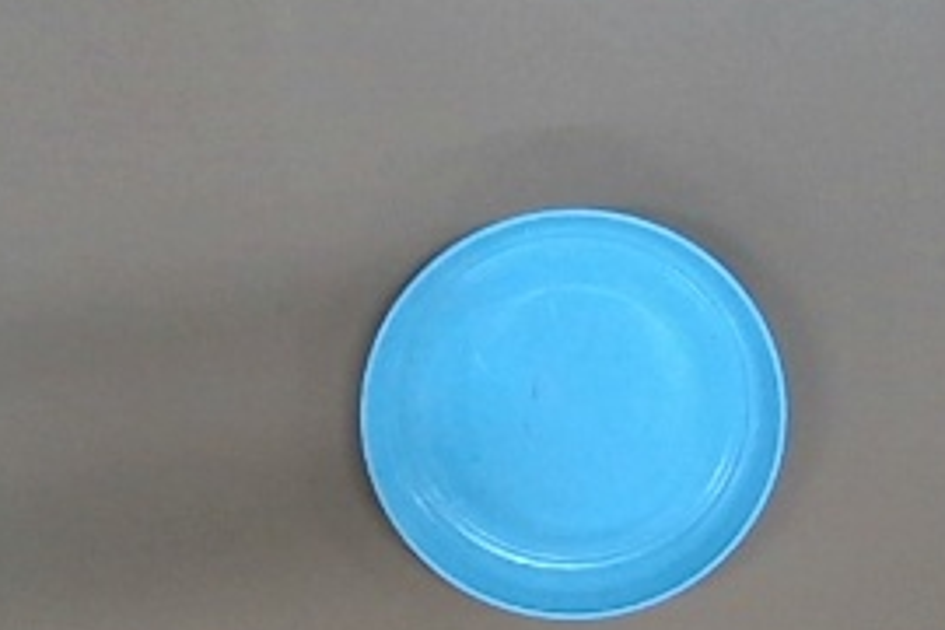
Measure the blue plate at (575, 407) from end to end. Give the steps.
True span: about 19.9 cm
Opposite edges: (362, 414), (785, 414)
Span in the image = 785 - 362 = 423 px
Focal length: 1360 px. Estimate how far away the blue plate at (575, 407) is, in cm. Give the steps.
Depth = focal length * true span / span in the image = 1360 * 19.9 / 423 = 64.0 cm
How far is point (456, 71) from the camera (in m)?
0.632
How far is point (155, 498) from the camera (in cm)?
67.0
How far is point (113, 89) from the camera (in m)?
0.635
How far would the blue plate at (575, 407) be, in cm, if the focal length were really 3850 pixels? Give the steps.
Depth = focal length * true span / span in the image = 3850 * 19.9 / 423 = 181.1 cm
